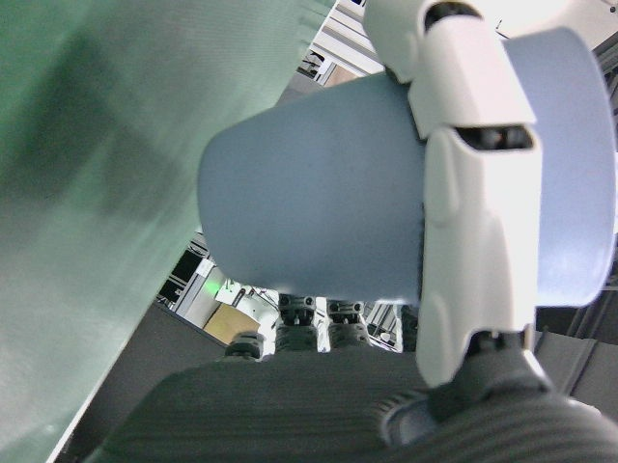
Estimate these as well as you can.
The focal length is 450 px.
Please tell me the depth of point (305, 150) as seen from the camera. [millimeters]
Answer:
109 millimeters
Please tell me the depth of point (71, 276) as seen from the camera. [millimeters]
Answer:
125 millimeters
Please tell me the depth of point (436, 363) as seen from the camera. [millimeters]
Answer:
79 millimeters
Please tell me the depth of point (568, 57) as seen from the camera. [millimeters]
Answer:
92 millimeters
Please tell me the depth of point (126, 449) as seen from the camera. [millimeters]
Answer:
73 millimeters
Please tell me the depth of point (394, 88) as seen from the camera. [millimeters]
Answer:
103 millimeters
